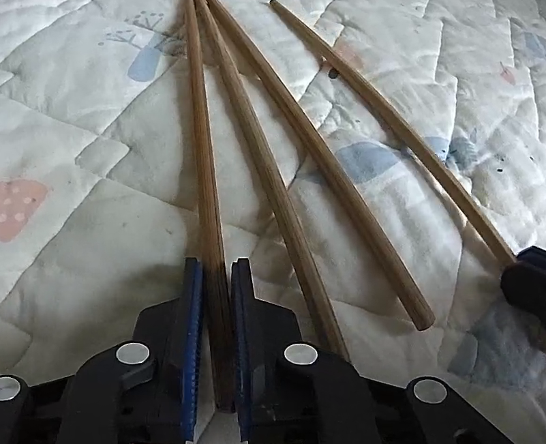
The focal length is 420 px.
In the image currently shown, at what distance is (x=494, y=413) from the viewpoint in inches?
4.84

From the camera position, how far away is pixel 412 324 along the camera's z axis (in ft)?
0.450

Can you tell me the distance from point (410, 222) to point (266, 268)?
0.203 ft

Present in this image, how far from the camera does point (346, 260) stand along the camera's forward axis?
0.478ft

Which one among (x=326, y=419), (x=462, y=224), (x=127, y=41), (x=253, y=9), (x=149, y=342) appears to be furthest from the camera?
(x=253, y=9)

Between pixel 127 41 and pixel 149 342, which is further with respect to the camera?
pixel 127 41

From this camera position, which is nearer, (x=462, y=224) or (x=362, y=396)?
(x=362, y=396)

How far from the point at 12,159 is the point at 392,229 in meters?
0.148

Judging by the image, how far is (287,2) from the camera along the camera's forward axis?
0.237 metres

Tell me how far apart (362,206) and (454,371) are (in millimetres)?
70

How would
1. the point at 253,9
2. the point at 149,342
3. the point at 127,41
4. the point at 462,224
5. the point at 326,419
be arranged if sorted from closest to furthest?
1. the point at 326,419
2. the point at 149,342
3. the point at 462,224
4. the point at 127,41
5. the point at 253,9

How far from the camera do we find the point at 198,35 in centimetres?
19.7

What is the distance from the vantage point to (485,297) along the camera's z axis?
0.148 m

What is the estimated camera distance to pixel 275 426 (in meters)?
0.073

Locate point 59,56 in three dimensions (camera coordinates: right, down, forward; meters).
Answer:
(-0.102, -0.078, 0.173)

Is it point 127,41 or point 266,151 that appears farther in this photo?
point 127,41

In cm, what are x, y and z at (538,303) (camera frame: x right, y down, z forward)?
(10.0, 3.3, 13.3)

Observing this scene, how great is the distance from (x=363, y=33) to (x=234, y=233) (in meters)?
0.162

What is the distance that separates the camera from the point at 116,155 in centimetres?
14.9

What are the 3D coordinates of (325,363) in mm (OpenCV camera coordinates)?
(11, 29, 83)

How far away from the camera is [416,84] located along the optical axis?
0.211m

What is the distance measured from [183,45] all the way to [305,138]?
81 millimetres

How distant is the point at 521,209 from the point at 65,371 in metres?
0.198
